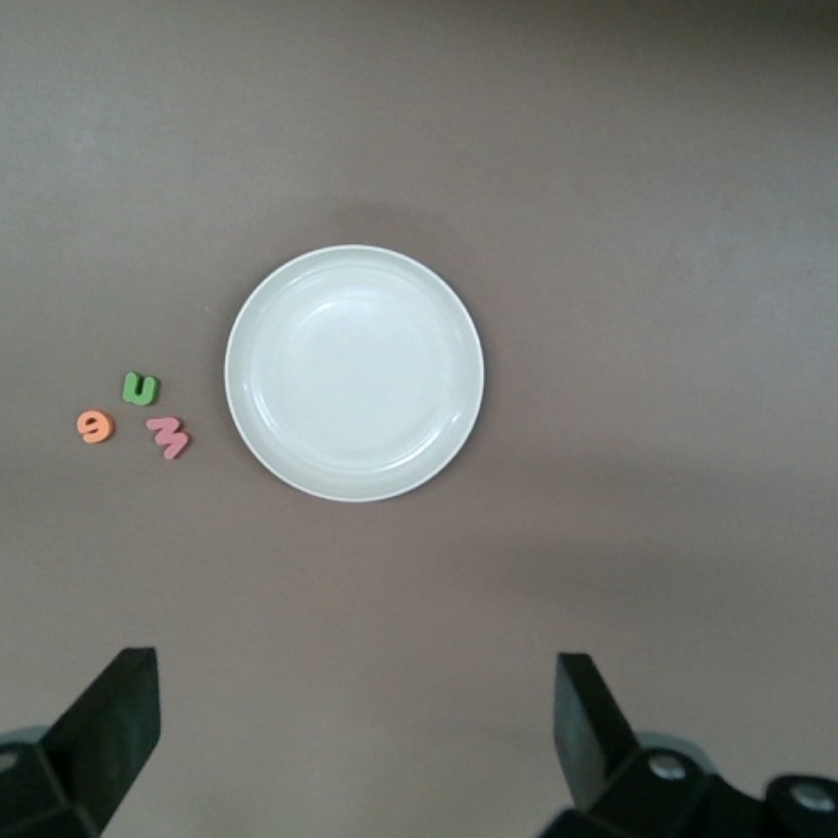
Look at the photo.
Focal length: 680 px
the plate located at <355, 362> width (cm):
19.6
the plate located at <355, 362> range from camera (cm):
53.5
